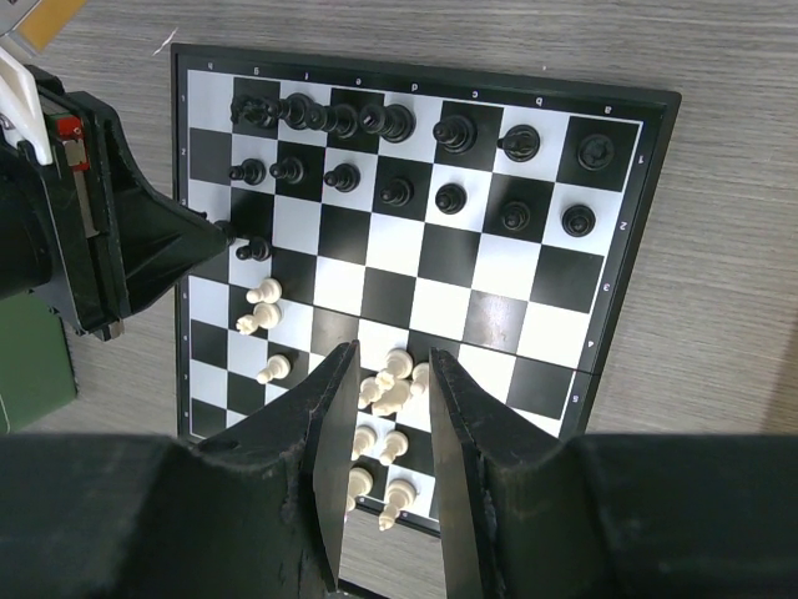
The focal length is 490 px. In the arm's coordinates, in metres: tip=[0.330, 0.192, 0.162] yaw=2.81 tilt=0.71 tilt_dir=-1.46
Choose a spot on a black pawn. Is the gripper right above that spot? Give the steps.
Black pawn: pixel (450, 199)
Where the gripper would land: (475, 279)
Error right in the image ≈ -0.012 m
Error up in the image ≈ 0.042 m
Image right, in the arm's axes = (cos(yaw), sin(yaw)) = (cos(2.81), sin(2.81)) = (-0.946, 0.326)
Image up, in the arm's axes = (-sin(yaw), cos(yaw)) = (-0.326, -0.946)
Move = error right × image right + error up × image up = -0.012 × (-0.946, 0.326) + 0.042 × (-0.326, -0.946) = (-0.002, -0.044) m
Target = tip + move = (0.330, 0.192) + (-0.002, -0.044) = (0.328, 0.148) m
Distance to move = √((-0.002)² + (-0.044)²) = 0.044 m
Lined up (within 0.02 m)? 0.044 ≥ 0.02, so no
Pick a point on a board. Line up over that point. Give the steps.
Board: pixel (521, 302)
Where the gripper would land: (475, 279)
Error right in the image ≈ 0.026 m
Error up in the image ≈ -0.011 m
Image right, in the arm's axes = (cos(yaw), sin(yaw)) = (cos(2.81), sin(2.81)) = (-0.946, 0.326)
Image up, in the arm's axes = (-sin(yaw), cos(yaw)) = (-0.326, -0.946)
Move = error right × image right + error up × image up = 0.026 × (-0.946, 0.326) + (-0.011) × (-0.326, -0.946) = (-0.021, 0.019) m
Target = tip + move = (0.330, 0.192) + (-0.021, 0.019) = (0.309, 0.211) m
Distance to move = √((-0.021)² + 0.019²) = 0.028 m
Lined up before the move (within 0.02 m)? 0.028 ≥ 0.02, so no
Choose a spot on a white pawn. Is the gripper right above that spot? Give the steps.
White pawn: pixel (400, 496)
Where the gripper would land: (475, 279)
Error right in the image ≈ -0.040 m
Error up in the image ≈ -0.145 m
Image right, in the arm's axes = (cos(yaw), sin(yaw)) = (cos(2.81), sin(2.81)) = (-0.946, 0.326)
Image up, in the arm's axes = (-sin(yaw), cos(yaw)) = (-0.326, -0.946)
Move = error right × image right + error up × image up = -0.040 × (-0.946, 0.326) + (-0.145) × (-0.326, -0.946) = (0.085, 0.124) m
Target = tip + move = (0.330, 0.192) + (0.085, 0.124) = (0.415, 0.316) m
Distance to move = √(0.085² + 0.124²) = 0.150 m
Lined up (within 0.02 m)? 0.150 ≥ 0.02, so no
